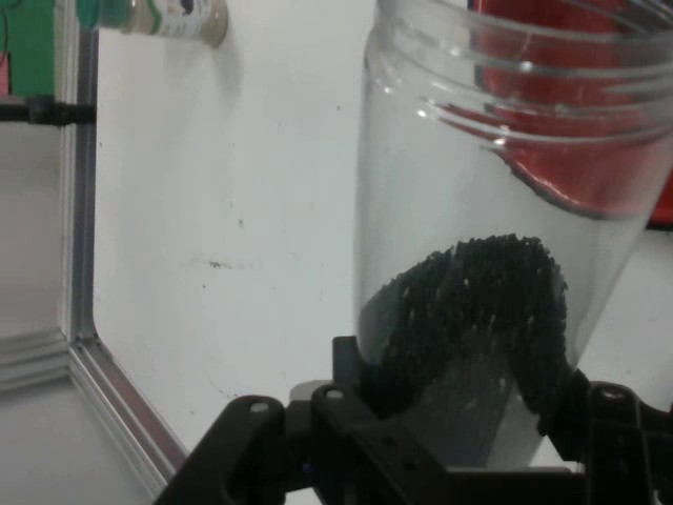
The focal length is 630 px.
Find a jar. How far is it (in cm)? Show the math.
Location: (202, 20)
Opposite edges: (80, 23), (227, 23)
Size in pixels = 227 - 80 = 147 px
Real size: about 10.5 cm
Distance from the camera = focal length * real size / size in pixels = 630 * 10.5 / 147 = 45.0 cm
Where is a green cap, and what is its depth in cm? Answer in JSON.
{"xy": [92, 18], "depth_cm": 43.3}
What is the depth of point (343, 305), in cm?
42.4
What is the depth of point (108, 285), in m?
0.746
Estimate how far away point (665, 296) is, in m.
0.263
